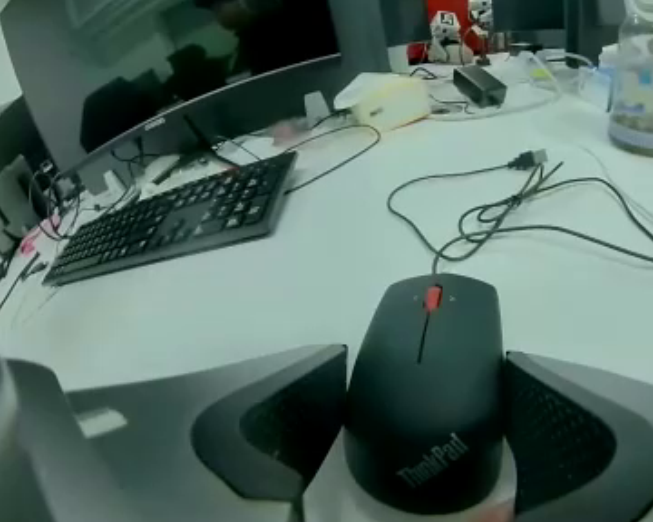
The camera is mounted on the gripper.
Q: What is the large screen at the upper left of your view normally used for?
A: It is normally used for displaying images and text from a computer.
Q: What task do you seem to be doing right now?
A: I seem to be picking up or placing a black computer mouse at a white desk.
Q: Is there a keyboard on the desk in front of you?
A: Yes, there is a black keyboard on the left side of the desk.
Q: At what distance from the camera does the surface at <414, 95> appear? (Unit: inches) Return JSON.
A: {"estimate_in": 12.7}
